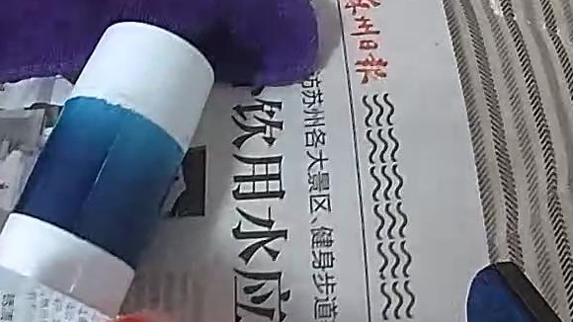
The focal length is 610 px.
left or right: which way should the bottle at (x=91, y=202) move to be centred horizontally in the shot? right
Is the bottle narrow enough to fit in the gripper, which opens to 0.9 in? no
